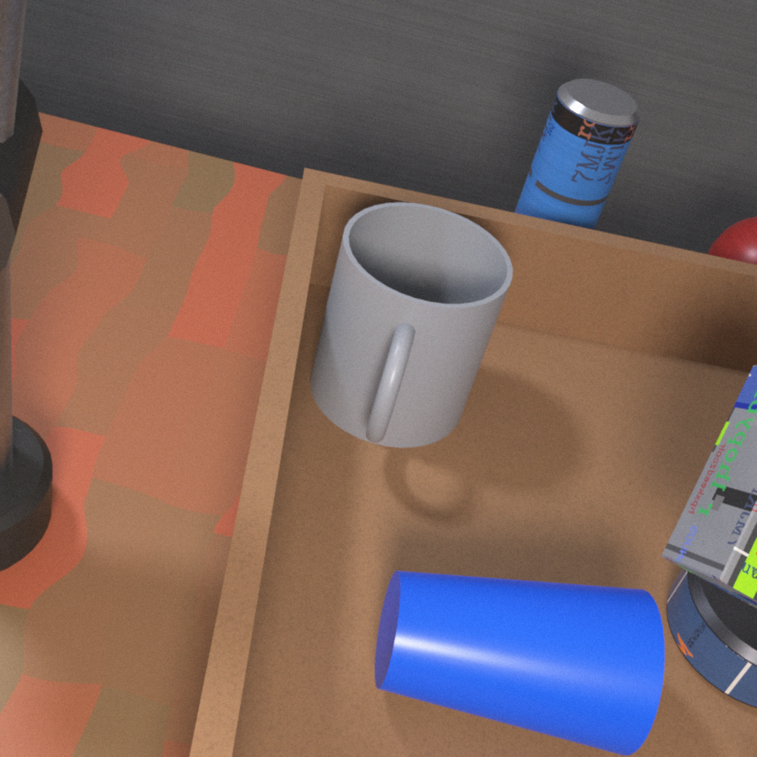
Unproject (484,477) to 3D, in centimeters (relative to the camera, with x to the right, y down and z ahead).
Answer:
(5.7, 5.3, 57.6)

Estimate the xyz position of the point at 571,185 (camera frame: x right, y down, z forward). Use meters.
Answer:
(0.120, -0.120, 0.665)

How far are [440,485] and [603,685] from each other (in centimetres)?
16.5

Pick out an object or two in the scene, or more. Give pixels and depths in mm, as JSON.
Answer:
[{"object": "can", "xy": [579, 153], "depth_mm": 651}, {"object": "mug", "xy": [406, 324], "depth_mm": 521}]

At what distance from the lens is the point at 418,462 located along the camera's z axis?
0.574 metres

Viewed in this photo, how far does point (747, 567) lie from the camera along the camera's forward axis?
409 mm

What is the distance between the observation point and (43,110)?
108.4 cm

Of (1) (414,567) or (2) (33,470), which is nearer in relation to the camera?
(2) (33,470)

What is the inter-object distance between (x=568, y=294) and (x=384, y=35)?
43.4 cm

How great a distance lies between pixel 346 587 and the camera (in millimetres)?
502

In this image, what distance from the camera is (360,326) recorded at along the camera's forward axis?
536 mm

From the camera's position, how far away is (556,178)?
0.667 m

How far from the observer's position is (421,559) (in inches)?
20.64

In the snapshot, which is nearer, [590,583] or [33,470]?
[33,470]

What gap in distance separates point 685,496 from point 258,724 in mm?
282

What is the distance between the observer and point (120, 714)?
1.423 ft

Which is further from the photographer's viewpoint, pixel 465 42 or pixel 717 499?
pixel 465 42

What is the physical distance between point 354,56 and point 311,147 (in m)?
0.108
